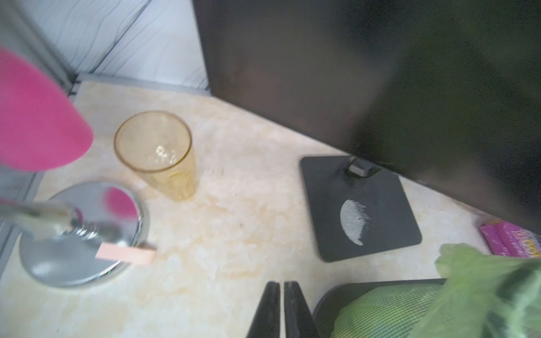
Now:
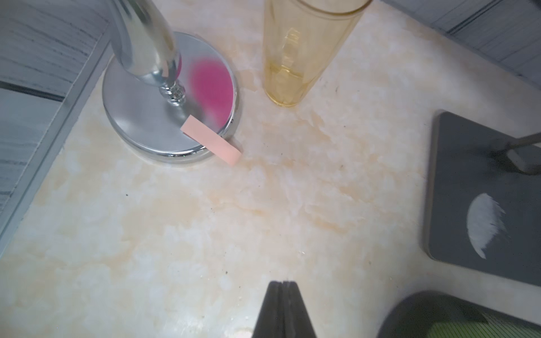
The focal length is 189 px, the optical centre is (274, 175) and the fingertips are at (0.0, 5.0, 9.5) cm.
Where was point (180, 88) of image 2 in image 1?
[90, 224]
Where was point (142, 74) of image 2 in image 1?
[50, 237]
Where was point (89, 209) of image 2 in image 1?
out of view
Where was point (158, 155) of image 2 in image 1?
[82, 283]
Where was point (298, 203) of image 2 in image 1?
[214, 268]
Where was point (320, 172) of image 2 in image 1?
[225, 236]
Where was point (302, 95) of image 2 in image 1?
[194, 187]
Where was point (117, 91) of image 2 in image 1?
[34, 250]
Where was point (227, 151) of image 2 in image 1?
[141, 256]
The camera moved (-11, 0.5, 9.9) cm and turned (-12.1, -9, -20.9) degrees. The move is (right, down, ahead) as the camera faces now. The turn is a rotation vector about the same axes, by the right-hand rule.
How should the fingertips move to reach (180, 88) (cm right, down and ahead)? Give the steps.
Match in image 1: (90, 224)
Lens distortion: small, but non-square pixels can throw off triangulation
Depth by eye ~ 20.6 cm
Right of the camera ~ -10.2 cm
Down from the camera ~ -8.8 cm
From the fingertips = (right, down, depth) - fingertips = (-10.2, -8.8, 20.6) - (0.0, 5.0, 9.5) = (-10.2, -13.8, 11.1) cm
Between the fingers? no
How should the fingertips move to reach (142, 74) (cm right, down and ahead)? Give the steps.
Match in image 1: (50, 237)
Lens distortion: small, but non-square pixels can throw off triangulation
Depth by eye ~ 14.9 cm
Right of the camera ~ -10.4 cm
Down from the camera ~ -7.4 cm
From the fingertips = (right, down, depth) - fingertips = (-10.4, -7.4, 14.9) - (0.0, 5.0, 9.5) = (-10.4, -12.4, 5.4) cm
Between the fingers? no
